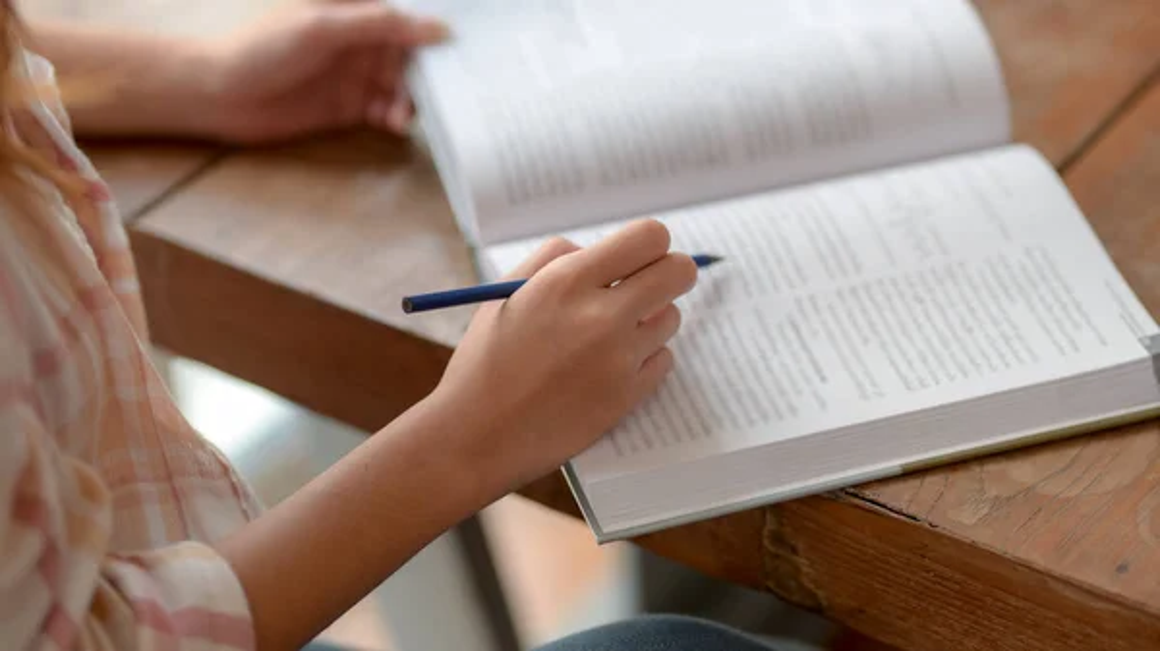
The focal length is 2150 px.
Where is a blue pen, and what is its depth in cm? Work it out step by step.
Position in the image: (492, 292)
Endpoints: (403, 304), (720, 257)
Size in pixels = sqrt((720 - 403)^2 + (304 - 257)^2) = 320 px
True size ≈ 14.0 cm
Depth = focal length * true size / size in pixels = 2150 * 14.0 / 320 = 94.1 cm
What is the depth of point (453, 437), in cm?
90.4
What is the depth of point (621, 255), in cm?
94.7
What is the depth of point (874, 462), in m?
0.916
